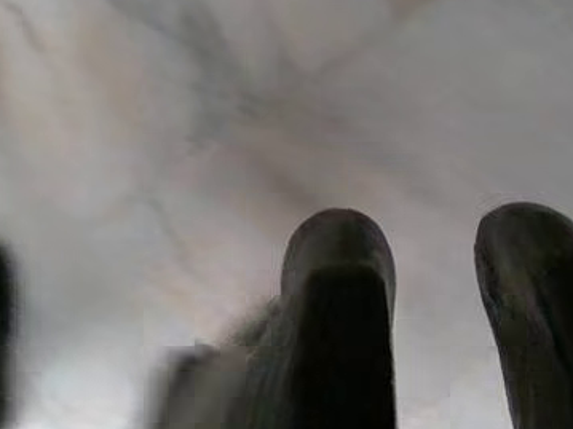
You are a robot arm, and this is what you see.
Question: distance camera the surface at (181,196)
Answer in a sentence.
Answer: The surface at (181,196) has a depth from the camera of 633 millimetres.

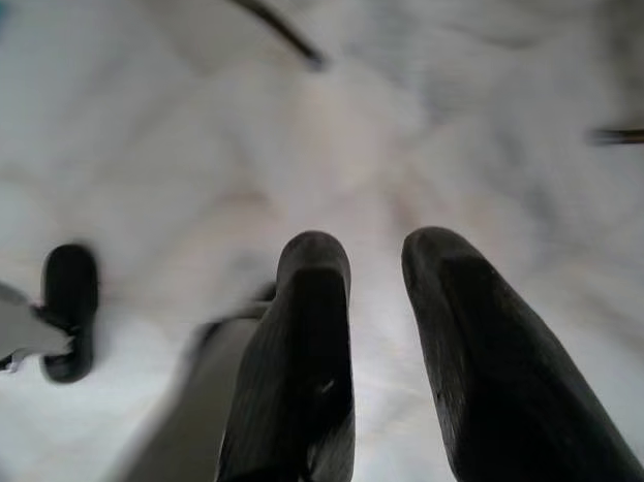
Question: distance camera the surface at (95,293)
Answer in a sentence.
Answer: The surface at (95,293) has a depth from the camera of 588 millimetres.

